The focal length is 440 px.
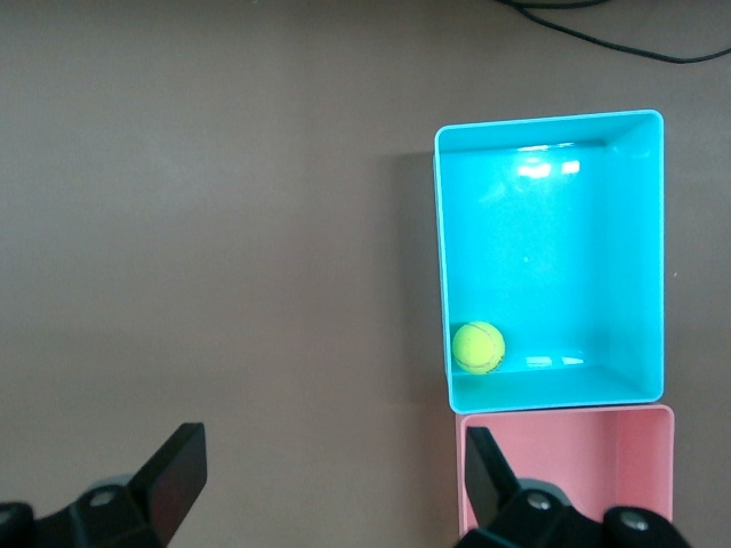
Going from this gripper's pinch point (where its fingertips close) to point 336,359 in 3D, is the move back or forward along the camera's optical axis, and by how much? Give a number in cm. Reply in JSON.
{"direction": "forward", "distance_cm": 43.7}

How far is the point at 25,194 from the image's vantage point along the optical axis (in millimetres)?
591

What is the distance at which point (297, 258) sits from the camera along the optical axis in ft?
1.93

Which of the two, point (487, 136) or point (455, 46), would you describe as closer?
point (487, 136)

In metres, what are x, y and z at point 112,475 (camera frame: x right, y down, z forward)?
(-0.368, 0.287, 0.629)

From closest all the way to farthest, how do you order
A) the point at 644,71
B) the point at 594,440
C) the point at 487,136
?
the point at 487,136
the point at 644,71
the point at 594,440

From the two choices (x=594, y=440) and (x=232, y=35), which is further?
(x=594, y=440)

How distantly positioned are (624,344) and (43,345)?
0.78 meters

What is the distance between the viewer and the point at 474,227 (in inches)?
22.67

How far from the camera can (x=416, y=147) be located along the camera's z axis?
568mm

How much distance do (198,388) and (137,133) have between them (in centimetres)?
35.3

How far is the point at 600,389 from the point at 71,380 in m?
0.70

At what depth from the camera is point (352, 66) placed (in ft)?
1.84

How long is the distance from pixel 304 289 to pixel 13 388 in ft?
1.45

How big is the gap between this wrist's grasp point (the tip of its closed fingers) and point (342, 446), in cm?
48.5

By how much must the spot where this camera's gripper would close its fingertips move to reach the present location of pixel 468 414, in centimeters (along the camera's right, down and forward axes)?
(12.6, 10.0, 34.1)

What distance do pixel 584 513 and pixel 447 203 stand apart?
47.1 cm

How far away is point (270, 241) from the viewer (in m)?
0.59

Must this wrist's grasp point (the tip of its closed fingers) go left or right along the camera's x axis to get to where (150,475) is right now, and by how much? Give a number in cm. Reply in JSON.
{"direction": "left", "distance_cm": 4.7}

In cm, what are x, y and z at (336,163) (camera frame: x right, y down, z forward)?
(-4.1, -14.5, 57.3)

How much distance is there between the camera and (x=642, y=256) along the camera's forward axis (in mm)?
502

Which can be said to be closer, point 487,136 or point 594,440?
point 487,136

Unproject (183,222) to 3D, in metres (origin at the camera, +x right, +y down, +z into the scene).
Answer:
(-0.247, -0.072, 0.588)

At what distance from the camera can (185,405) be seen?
2.016 ft

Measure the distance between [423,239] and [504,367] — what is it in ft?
0.67

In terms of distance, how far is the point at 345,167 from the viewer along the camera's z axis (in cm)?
57.3

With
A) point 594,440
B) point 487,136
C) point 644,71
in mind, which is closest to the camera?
point 487,136
